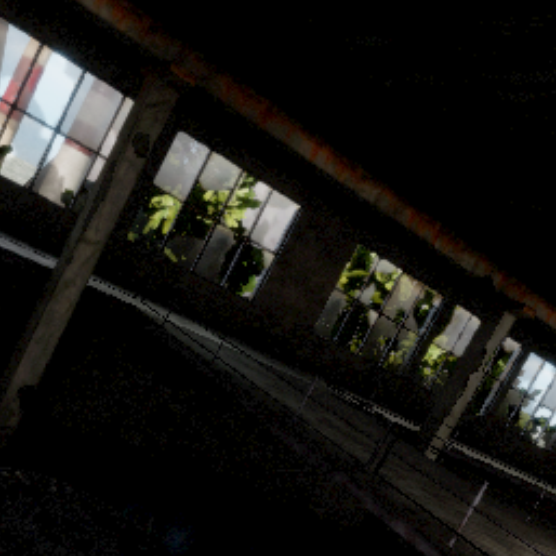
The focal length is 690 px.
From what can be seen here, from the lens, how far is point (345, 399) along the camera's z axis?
15.8 metres

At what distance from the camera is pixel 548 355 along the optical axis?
23.3 m

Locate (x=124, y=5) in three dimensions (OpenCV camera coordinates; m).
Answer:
(-2.36, -4.02, 10.60)

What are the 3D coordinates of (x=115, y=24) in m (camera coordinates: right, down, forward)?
(-2.49, -3.75, 10.59)

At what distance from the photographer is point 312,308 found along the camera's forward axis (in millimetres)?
17748

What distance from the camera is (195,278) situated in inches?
620

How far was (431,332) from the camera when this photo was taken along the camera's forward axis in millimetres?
20208

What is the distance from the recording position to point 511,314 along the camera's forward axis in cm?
1706

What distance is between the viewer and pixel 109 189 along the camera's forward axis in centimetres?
1109

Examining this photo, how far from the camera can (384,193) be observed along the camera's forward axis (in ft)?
46.4

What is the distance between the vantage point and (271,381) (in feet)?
38.1

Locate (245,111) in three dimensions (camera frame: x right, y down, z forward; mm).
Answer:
(-628, -2755, 12091)
